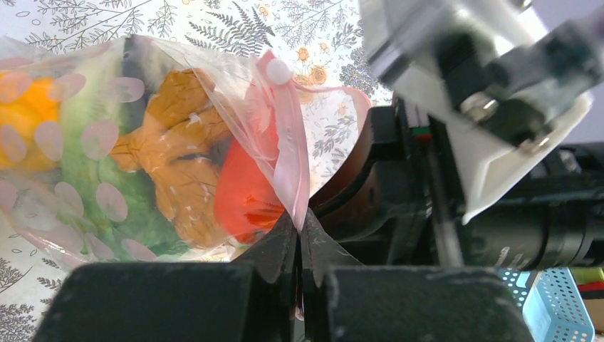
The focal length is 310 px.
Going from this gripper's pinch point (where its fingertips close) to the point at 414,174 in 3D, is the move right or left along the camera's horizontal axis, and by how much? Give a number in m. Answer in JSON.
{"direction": "right", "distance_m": 0.040}

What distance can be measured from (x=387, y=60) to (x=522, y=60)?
0.085 feet

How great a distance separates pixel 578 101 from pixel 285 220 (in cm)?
9.2

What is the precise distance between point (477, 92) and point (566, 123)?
0.087 ft

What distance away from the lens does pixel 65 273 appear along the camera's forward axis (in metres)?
0.30

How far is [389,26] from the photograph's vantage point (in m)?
0.07

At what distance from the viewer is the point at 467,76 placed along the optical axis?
0.204ft

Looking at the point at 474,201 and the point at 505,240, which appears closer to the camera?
the point at 474,201

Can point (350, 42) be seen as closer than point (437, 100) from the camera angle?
No

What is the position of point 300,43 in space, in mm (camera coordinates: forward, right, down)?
(464, -5, -198)

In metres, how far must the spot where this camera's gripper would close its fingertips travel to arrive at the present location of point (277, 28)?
0.38

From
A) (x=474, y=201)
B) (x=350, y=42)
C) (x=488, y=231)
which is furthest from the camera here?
(x=350, y=42)

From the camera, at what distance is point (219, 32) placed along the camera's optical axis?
0.40 metres

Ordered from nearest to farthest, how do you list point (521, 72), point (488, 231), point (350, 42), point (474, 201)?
point (521, 72)
point (474, 201)
point (488, 231)
point (350, 42)

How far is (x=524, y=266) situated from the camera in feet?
0.41

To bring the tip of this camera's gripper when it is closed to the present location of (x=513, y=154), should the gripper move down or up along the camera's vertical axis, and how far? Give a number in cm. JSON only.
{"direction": "up", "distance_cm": 2.4}

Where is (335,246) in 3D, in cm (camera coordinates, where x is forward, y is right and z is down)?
(9.3, 1.0, 2.2)

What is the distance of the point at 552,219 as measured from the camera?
11.7 cm

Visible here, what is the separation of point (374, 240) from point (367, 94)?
0.44 meters

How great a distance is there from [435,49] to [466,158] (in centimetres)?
4.6

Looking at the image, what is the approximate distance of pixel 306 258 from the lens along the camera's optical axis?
8.5cm

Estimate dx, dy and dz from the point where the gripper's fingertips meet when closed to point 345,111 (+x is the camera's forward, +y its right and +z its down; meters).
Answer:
(0.351, 0.071, -0.121)

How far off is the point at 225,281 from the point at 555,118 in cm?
8.0

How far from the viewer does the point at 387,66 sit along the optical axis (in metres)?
0.07

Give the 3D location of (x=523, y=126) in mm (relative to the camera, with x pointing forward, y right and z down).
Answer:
(72, 52, -11)

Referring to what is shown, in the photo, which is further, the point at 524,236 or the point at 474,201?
the point at 524,236

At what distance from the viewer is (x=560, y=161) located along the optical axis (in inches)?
4.81
